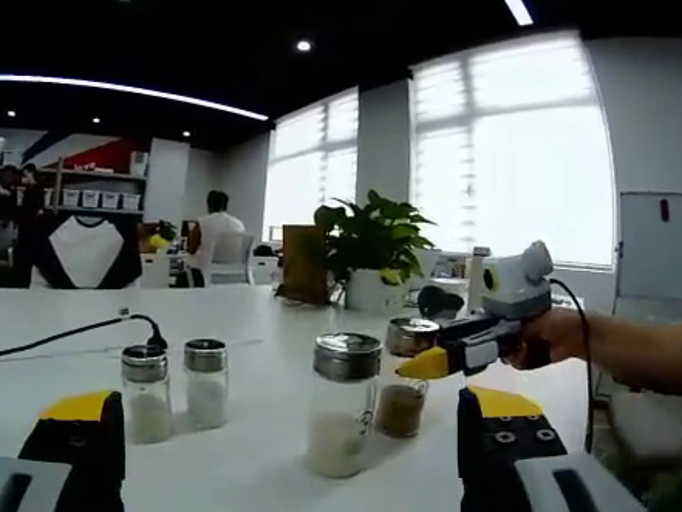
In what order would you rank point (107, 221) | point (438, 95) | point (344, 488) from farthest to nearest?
point (438, 95), point (107, 221), point (344, 488)

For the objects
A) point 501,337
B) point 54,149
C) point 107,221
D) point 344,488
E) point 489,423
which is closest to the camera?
point 489,423

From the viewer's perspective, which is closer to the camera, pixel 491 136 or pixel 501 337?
pixel 501 337

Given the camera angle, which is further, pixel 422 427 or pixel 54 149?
pixel 54 149

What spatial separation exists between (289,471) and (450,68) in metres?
2.976

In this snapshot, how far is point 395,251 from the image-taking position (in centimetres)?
95.7

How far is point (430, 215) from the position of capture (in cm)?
260.9

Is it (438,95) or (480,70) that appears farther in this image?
(438,95)

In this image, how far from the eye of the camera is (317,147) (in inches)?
144.40

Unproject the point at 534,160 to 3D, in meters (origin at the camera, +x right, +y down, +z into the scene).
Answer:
(1.410, -0.664, 1.967)

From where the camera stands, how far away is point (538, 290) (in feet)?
0.953

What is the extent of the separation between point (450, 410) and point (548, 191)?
6.979 feet

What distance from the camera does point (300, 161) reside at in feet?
12.753

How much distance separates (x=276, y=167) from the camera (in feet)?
13.922

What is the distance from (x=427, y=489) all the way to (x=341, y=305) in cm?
82.3

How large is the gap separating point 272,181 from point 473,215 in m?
2.835

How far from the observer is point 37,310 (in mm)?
501

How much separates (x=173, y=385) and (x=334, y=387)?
0.833 feet

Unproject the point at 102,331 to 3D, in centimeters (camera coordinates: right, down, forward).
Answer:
(-44.7, 14.9, 48.6)

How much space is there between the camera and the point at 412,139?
106.15 inches

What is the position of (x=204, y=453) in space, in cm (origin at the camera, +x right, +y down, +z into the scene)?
(-11.6, 18.0, 23.5)

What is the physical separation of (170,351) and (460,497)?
0.471 metres

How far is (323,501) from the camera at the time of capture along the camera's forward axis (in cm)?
19.9
